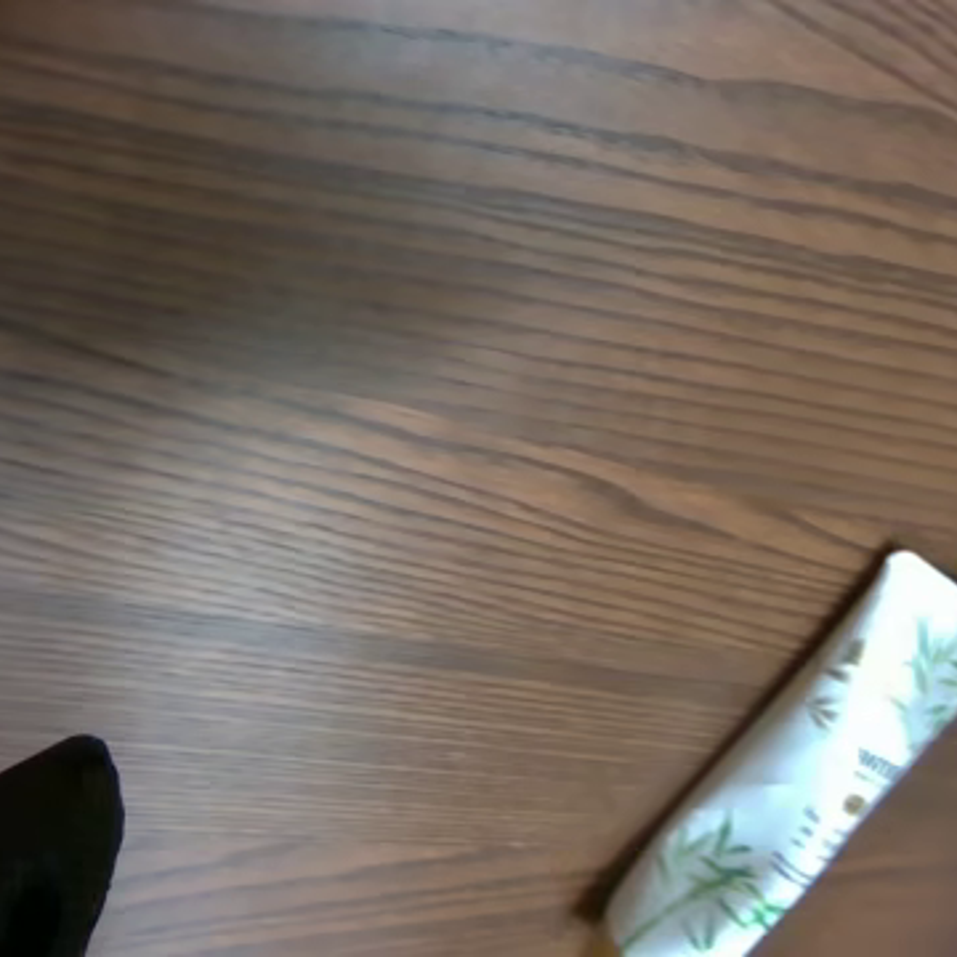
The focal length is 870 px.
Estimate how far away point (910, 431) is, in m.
0.280
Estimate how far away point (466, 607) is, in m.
0.263
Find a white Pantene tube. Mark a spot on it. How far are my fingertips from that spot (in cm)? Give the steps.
Where the fingertips would meet: pixel (544, 786), depth ≈ 9.5 cm
White Pantene tube: pixel (918, 647), depth ≈ 31.1 cm
Ahead = object depth - fingertip depth = 31.1 - 9.5 = 21.6 cm
Right of the fingertips ≈ 13.3 cm
Down from the fingertips ≈ 2.6 cm
Total distance = √(ahead² + right² + down²) = √(21.6² + 13.3² + 2.6²) = 25.5 cm
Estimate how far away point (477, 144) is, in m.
0.197
